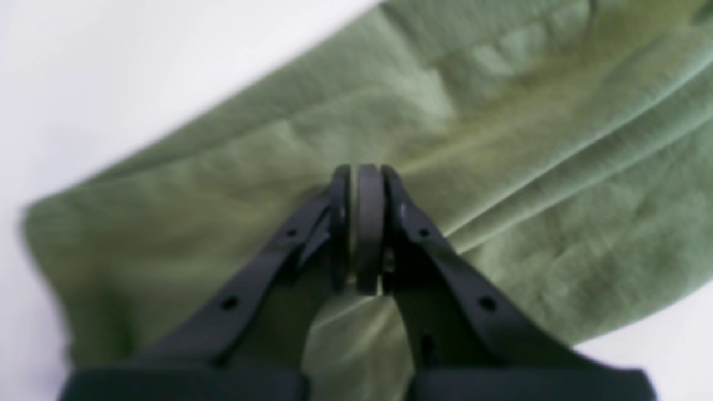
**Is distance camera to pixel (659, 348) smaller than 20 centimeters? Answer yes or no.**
yes

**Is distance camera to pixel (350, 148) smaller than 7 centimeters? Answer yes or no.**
no

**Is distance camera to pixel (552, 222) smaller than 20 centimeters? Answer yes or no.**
yes

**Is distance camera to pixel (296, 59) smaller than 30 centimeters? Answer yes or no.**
yes

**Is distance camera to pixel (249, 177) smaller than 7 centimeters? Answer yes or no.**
no

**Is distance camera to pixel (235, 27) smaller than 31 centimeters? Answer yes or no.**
yes

